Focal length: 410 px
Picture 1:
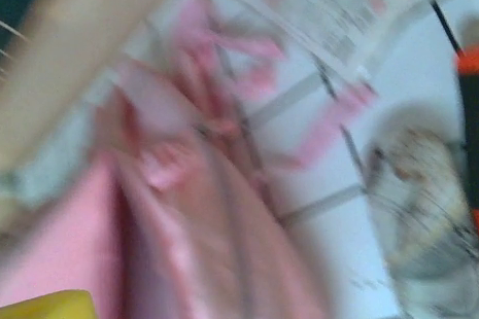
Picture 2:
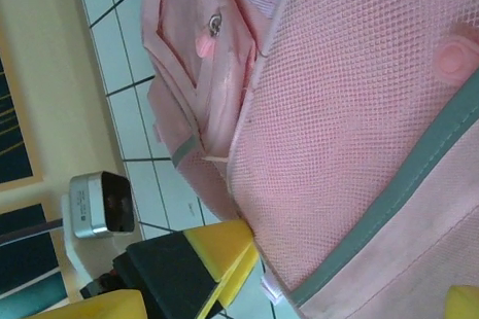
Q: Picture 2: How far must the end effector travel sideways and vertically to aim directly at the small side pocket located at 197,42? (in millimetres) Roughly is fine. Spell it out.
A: sixty millimetres to the left / twenty-two millimetres up
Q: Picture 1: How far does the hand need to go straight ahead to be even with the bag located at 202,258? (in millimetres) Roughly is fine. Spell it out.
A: one hundred fifty-eight millimetres
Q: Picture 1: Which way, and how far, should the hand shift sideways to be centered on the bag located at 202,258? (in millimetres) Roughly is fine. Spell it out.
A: sixty millimetres to the left
